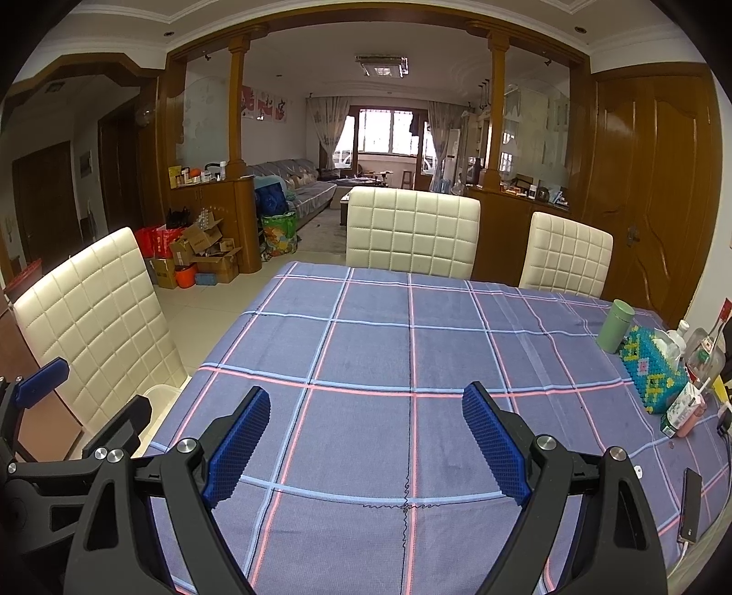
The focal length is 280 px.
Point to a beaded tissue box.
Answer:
[652,369]

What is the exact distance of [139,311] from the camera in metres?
0.544

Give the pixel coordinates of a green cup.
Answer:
(616, 326)

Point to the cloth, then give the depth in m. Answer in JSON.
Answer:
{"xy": [411, 348], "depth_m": 0.480}

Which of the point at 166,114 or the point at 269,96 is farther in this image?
the point at 269,96

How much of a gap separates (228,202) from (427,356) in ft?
7.438

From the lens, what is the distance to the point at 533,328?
540 mm

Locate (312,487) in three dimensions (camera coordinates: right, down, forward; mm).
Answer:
(-59, 195, 264)

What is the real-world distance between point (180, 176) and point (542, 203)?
10.431 feet

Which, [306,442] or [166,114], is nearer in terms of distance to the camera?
[306,442]

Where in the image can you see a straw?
(704, 386)

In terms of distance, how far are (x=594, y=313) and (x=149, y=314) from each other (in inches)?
48.27

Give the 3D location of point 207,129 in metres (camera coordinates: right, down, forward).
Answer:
(-1.436, -1.658, 1.861)

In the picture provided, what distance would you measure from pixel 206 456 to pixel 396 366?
0.385 meters

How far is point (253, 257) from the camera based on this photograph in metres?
2.385

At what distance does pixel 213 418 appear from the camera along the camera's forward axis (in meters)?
0.325

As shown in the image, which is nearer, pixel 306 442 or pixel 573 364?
pixel 306 442

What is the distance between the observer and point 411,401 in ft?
1.245

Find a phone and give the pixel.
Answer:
(691,510)

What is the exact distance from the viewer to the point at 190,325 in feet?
5.629

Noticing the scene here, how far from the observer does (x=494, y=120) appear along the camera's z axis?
154.5 centimetres

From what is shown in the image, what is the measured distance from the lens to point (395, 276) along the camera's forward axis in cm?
71.0
